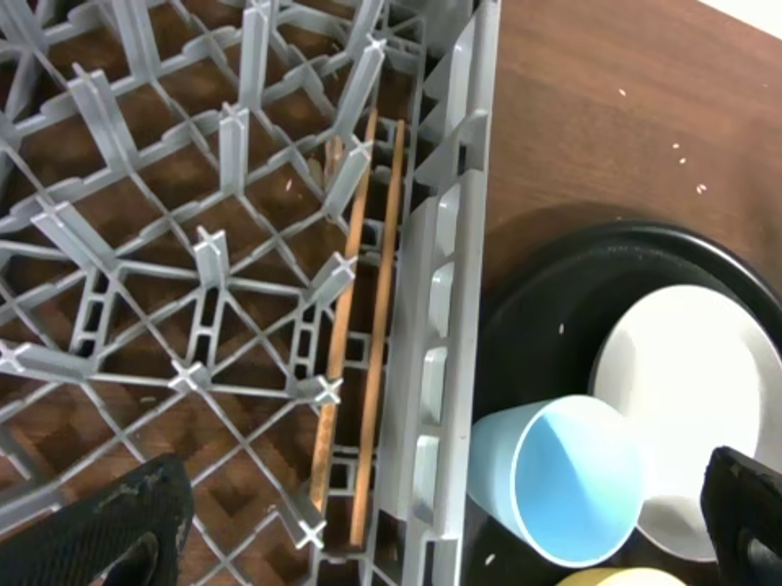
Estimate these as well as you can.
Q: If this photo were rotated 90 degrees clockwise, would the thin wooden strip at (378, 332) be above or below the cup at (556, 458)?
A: above
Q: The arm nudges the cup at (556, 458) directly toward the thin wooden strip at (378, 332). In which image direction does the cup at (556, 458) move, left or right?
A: left
